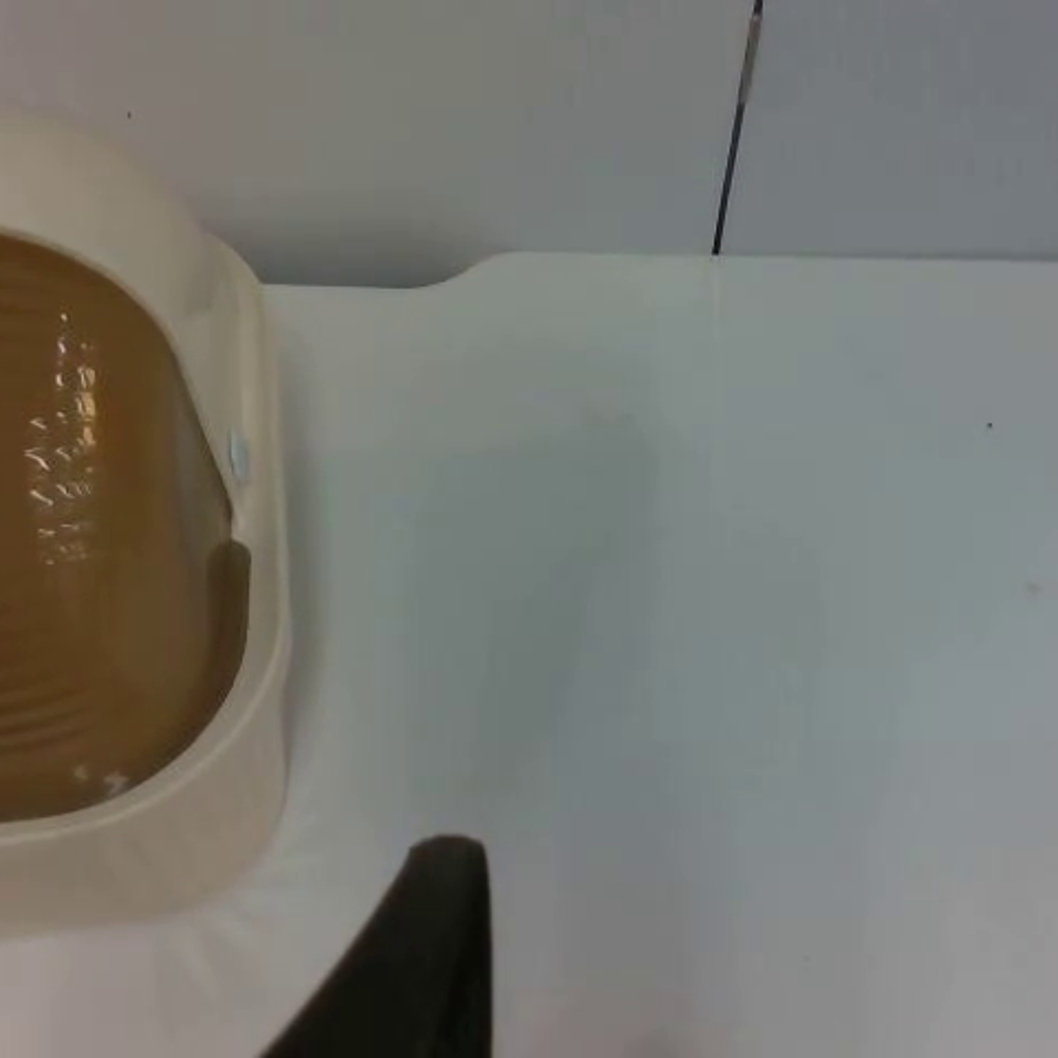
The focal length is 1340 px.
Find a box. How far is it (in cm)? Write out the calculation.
Position in the image: (254, 664)
Edge pixels: (68, 131), (68, 922)
Apparent span = 922 - 131 = 791 px
True span ≈ 28.2 cm
Distance = focal length · true span / apparent span = 1340 · 28.2 / 791 = 47.8 cm
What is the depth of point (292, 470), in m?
0.63
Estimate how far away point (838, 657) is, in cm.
58.3
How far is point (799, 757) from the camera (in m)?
0.56
